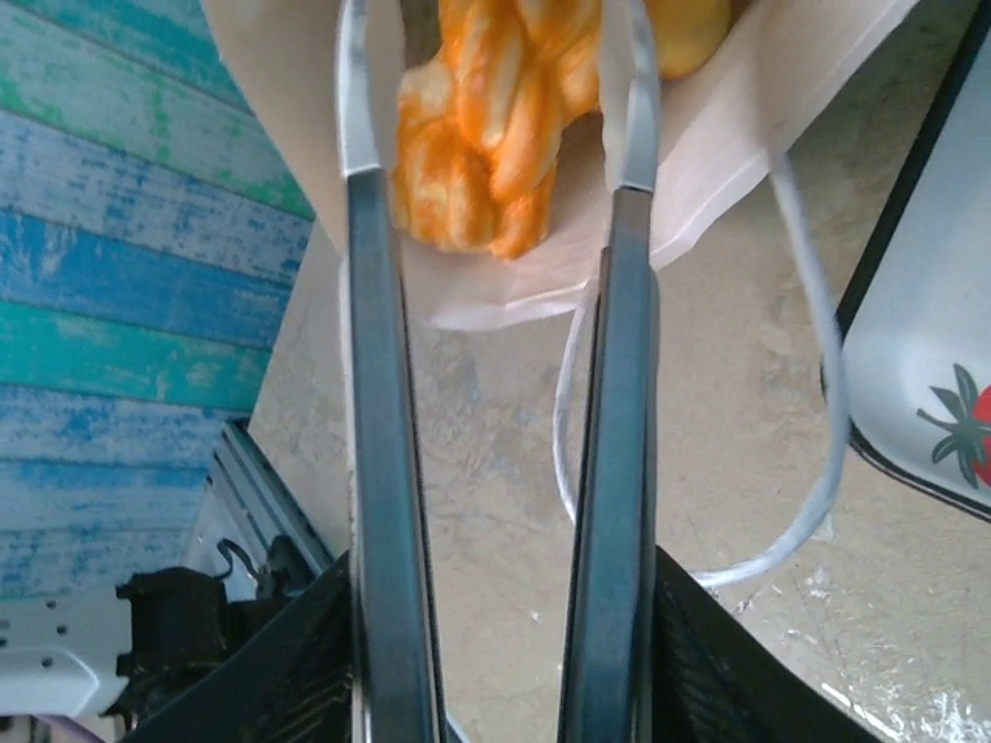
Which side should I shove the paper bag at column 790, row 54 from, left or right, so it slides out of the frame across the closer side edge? left
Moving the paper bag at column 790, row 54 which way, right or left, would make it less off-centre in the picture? left
